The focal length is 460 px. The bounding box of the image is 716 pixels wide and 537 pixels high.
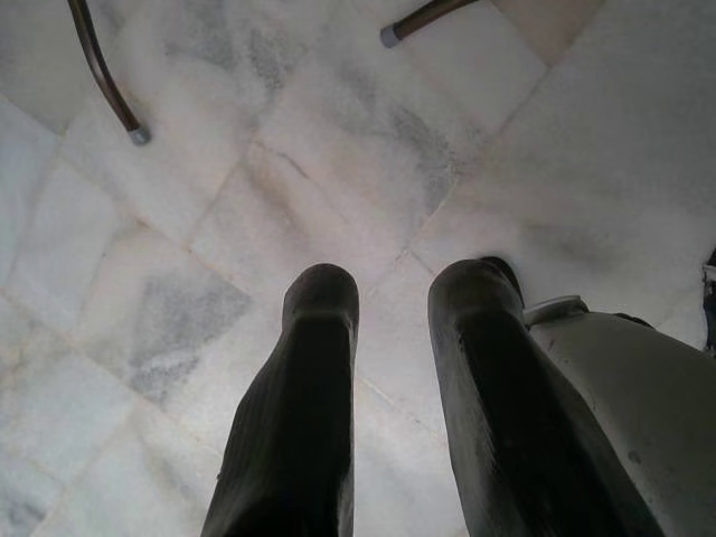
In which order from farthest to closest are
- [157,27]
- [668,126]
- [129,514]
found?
[129,514], [157,27], [668,126]

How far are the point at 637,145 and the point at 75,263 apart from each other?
0.807m

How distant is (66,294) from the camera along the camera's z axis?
0.717 m

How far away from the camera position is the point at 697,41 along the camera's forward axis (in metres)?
0.542

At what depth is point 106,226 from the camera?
2.267 feet

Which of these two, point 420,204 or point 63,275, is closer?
point 420,204

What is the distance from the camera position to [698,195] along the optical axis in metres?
0.553

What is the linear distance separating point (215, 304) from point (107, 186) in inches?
9.52

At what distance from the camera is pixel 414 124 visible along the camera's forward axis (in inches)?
23.60

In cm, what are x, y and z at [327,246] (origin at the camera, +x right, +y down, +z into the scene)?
(-4.8, -2.7, 63.4)

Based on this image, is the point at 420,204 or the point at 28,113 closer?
the point at 420,204

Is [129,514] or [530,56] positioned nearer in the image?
[530,56]

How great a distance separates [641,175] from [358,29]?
403 mm

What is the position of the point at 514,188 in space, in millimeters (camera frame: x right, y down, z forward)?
(194, -99, 585)

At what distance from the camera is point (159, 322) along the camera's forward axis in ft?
2.269

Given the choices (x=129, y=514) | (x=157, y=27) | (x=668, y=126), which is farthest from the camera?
(x=129, y=514)

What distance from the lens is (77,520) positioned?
0.755 m

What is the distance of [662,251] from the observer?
56.4 cm

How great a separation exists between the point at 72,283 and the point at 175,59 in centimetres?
37.6

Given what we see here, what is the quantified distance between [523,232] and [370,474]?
0.400 meters

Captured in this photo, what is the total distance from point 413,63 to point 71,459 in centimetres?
80.7

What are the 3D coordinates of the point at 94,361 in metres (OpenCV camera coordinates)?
(-0.421, 0.151, 0.719)

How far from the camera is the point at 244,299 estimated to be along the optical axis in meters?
0.662
